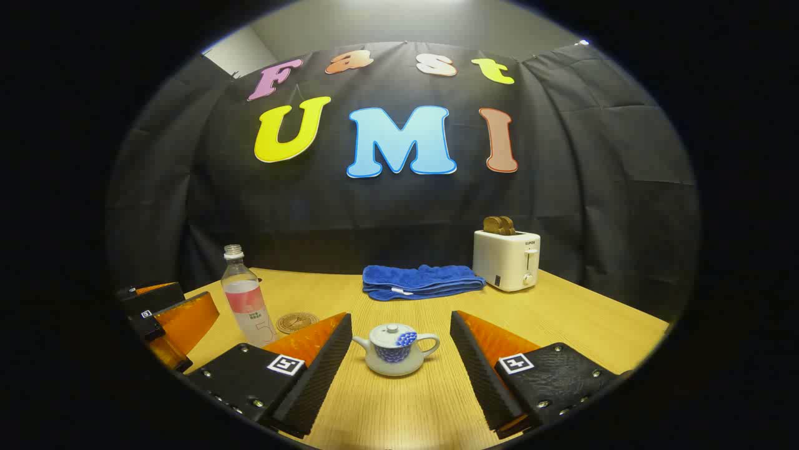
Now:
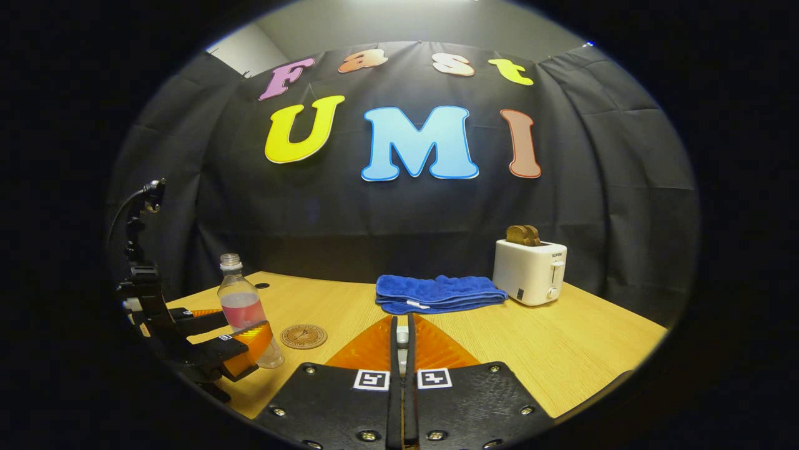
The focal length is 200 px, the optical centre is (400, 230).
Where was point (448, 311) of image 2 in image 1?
[430, 297]
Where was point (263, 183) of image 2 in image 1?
[252, 181]
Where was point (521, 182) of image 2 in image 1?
[498, 177]
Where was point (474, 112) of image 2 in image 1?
[454, 111]
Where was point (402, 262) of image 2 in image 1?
[386, 254]
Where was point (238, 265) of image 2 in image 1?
[240, 254]
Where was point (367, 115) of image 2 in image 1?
[352, 115]
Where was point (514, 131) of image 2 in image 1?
[491, 129]
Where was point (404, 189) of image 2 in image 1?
[387, 184]
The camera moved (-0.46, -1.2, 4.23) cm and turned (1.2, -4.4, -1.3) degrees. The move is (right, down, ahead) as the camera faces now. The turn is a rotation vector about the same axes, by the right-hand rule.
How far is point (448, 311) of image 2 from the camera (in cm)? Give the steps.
In image 1: (430, 297)
Lens distortion: too large to triangulate
Depth by eye ≈ 42.9 cm
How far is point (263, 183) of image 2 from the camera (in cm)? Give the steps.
In image 1: (252, 181)
Lens distortion: too large to triangulate
Depth by eye ≈ 62.9 cm
